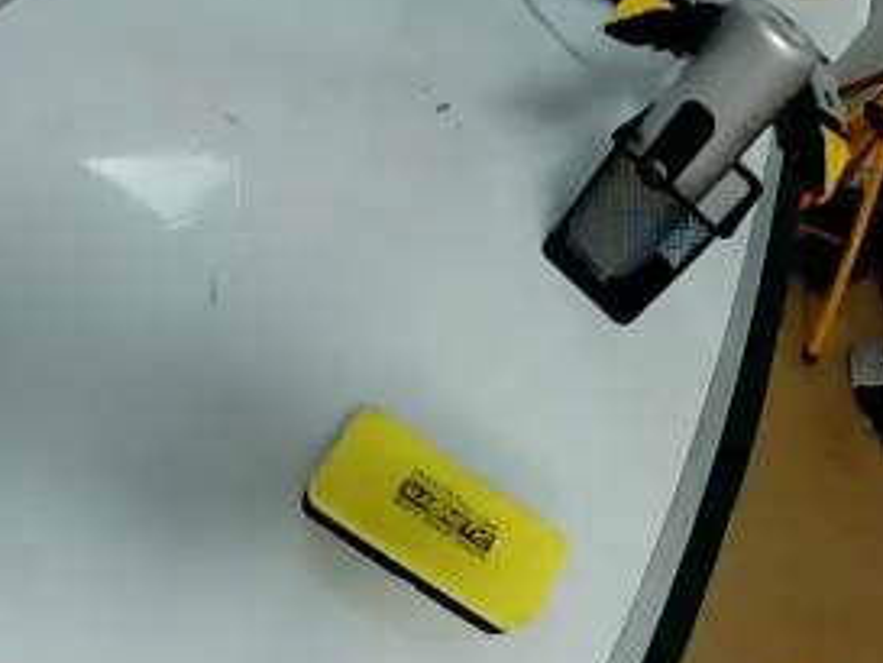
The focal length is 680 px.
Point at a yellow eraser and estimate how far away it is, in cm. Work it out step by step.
Location: (389, 486)
Edge pixels: (332, 453), (545, 595)
Size in pixels = √((545 - 332)² + (595 - 453)²) = 256 px
Real size ≈ 10.8 cm
Distance = focal length × real size / size in pixels = 680 × 10.8 / 256 = 28.7 cm
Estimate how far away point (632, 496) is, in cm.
34.1
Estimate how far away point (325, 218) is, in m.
0.364
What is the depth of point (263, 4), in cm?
44.1
